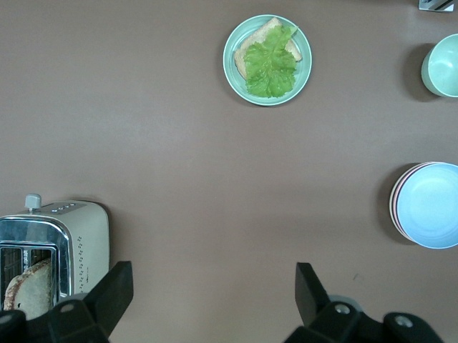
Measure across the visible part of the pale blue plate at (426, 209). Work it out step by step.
Real size ≈ 19.1 cm
Edges: (427, 166), (427, 246)
Apparent size = 246 - 166 = 80 px
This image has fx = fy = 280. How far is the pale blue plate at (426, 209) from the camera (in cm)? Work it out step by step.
Depth = focal length · real size / apparent size = 280 · 19.1 / 80 = 66.8 cm
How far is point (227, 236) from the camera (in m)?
0.67
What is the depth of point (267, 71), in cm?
61.3
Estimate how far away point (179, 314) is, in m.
0.68
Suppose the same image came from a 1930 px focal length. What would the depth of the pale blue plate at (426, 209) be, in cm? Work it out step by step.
Depth = focal length · real size / apparent size = 1930 · 19.1 / 80 = 460.8 cm
